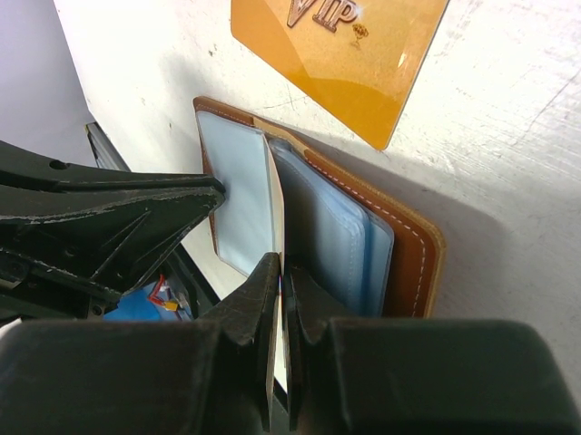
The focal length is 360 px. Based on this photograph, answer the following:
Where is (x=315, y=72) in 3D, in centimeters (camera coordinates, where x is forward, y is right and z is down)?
(11.3, 0.8, -4.5)

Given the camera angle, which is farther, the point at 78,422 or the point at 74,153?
the point at 74,153

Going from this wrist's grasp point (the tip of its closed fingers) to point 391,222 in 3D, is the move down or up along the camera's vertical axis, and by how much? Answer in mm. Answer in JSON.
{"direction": "up", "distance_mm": 17}

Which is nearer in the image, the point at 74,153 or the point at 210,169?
the point at 210,169

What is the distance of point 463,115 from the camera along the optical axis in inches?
3.14

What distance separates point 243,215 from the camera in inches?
7.74

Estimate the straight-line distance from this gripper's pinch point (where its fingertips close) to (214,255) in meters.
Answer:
0.145

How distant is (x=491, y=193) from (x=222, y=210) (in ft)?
0.540

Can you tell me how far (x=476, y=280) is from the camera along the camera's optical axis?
0.093 m

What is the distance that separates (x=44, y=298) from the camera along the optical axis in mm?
179

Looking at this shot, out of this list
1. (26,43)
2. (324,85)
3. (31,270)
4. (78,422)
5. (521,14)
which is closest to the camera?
(78,422)

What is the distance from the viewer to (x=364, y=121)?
0.104 metres

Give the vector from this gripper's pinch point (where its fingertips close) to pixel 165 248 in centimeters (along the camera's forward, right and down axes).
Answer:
(5.0, -6.6, -0.1)

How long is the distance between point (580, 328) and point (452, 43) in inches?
2.64

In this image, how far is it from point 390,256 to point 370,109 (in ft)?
0.138

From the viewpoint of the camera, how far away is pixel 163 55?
0.211 metres

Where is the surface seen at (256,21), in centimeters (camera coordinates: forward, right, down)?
(12.7, -1.2, -7.0)

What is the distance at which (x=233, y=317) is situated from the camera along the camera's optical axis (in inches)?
3.17

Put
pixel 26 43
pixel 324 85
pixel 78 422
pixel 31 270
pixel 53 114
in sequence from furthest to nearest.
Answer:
pixel 53 114 > pixel 26 43 > pixel 31 270 > pixel 324 85 > pixel 78 422

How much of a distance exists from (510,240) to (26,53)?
62.5 cm

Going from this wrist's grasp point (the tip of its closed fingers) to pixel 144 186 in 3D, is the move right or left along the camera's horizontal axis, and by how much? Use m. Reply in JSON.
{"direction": "left", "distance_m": 0.071}

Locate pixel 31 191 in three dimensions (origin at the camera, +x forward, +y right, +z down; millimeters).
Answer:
(161, -117, -11)

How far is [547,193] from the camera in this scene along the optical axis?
7.1 cm

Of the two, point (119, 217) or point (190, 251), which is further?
point (190, 251)

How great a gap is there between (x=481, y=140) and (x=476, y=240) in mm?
25

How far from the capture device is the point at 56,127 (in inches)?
22.24
